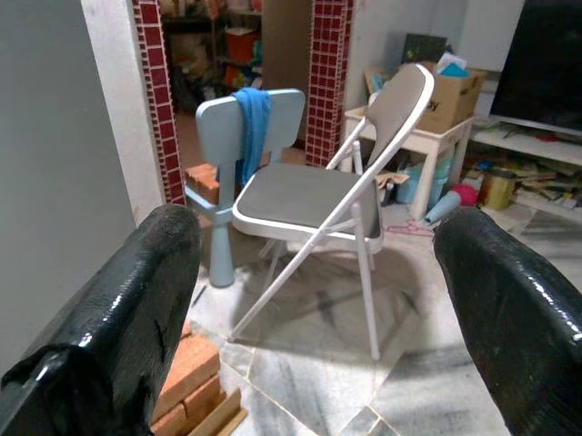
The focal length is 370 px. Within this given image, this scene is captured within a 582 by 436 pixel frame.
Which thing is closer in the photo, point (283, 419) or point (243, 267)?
point (283, 419)

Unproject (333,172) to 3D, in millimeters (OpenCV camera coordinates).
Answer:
(134, -139, 1165)

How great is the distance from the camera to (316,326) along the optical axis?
1.139 meters

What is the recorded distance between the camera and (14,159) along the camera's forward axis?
0.466 metres

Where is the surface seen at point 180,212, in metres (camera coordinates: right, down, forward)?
(-0.028, -0.001, 0.092)

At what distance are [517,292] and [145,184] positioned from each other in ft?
3.808

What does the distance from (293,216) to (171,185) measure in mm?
466

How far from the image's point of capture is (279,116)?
1.111m

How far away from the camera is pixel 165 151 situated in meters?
1.102

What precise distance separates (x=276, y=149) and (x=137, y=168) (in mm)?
429

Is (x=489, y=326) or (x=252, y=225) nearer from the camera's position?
(x=489, y=326)

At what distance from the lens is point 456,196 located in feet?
5.875

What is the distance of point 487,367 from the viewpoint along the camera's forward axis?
0.076m

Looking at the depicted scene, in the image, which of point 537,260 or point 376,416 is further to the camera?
point 376,416

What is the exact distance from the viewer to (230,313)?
3.850ft

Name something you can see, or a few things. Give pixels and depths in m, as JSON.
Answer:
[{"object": "blue cloth", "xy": [246, 123], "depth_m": 1.034}, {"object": "grey folding chair", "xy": [314, 204], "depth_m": 0.969}]

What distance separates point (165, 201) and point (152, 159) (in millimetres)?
141

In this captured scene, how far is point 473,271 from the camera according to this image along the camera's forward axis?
80 mm
